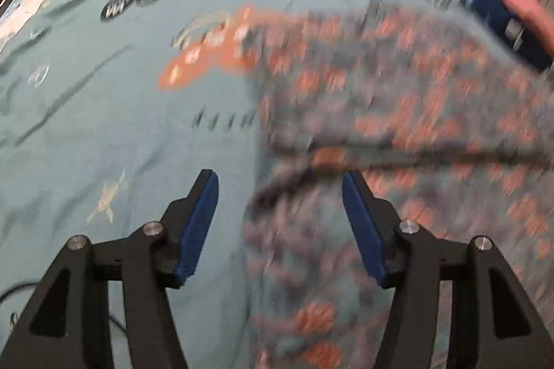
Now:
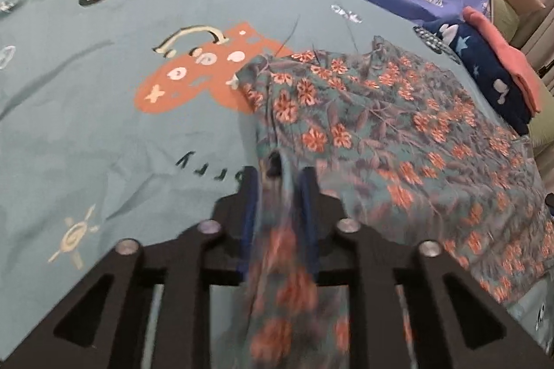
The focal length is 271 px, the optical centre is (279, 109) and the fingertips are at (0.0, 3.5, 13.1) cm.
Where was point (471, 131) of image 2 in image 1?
[480, 71]
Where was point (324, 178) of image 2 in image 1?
[318, 115]
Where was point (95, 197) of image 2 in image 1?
[126, 164]
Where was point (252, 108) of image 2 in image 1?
[251, 68]
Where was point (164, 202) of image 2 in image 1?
[182, 155]
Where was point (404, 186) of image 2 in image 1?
[402, 119]
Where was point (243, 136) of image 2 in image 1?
[247, 93]
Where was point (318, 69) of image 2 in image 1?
[310, 29]
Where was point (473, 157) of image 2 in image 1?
[481, 94]
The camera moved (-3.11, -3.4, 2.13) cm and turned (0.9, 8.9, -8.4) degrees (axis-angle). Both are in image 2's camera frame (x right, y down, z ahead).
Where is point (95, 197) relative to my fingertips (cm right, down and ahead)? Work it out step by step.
Same point in image 1: (126, 164)
Lens distortion: too large to triangulate
Depth: about 14.6 cm
Right of the camera: about -12.5 cm
Down from the camera: about 6.0 cm
Offset = (right, down, depth) - fingertips = (-12.5, 6.0, 14.6) - (0.0, 3.5, 13.1) = (-12.5, 2.5, 1.5) cm
Would closing now pinch that exact spot? no
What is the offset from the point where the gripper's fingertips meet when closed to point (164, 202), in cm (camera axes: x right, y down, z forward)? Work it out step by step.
Same point in image 1: (182, 155)
Lens distortion: too large to triangulate
Depth: about 14.8 cm
Right of the camera: about -7.0 cm
Down from the camera: about 5.7 cm
Offset = (right, down, depth) - fingertips = (-7.0, 5.7, 14.8) - (0.0, 3.5, 13.1) = (-7.0, 2.2, 1.7) cm
Would closing now pinch that exact spot? no
